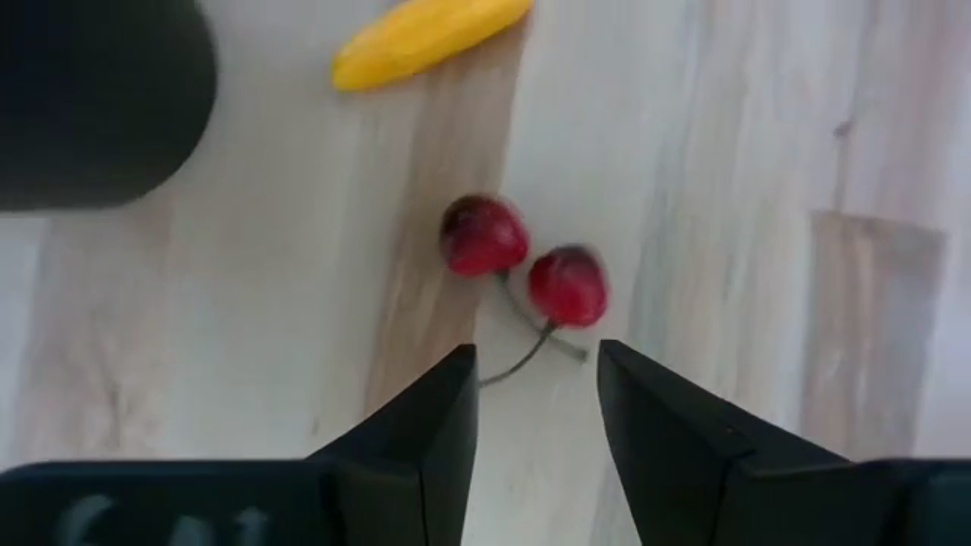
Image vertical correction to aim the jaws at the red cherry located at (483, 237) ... up
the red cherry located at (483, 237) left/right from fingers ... 12 millimeters to the left
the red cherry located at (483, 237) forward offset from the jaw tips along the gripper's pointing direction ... 28 millimeters
